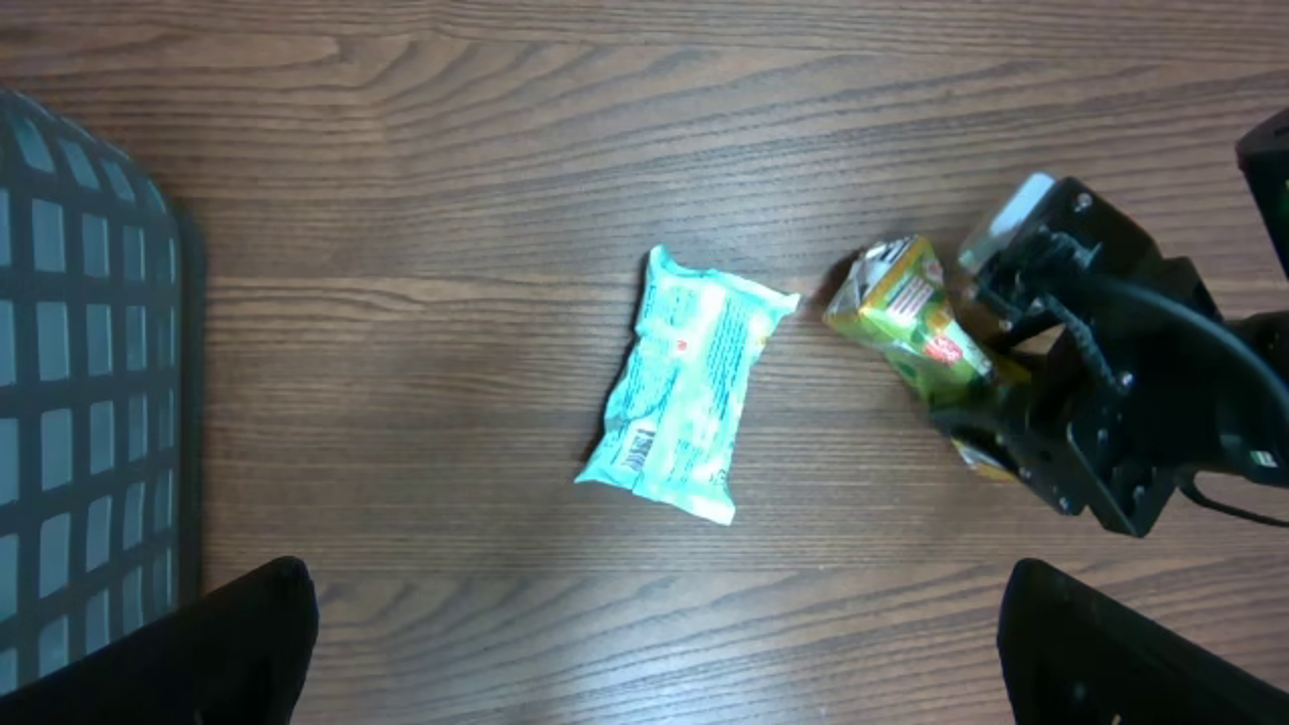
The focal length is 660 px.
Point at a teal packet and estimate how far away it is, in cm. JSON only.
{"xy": [709, 315], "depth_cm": 32.6}
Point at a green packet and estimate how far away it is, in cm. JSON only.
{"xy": [889, 311], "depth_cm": 29.5}
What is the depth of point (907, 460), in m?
0.37
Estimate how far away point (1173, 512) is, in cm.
37.9
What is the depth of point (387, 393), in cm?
34.5
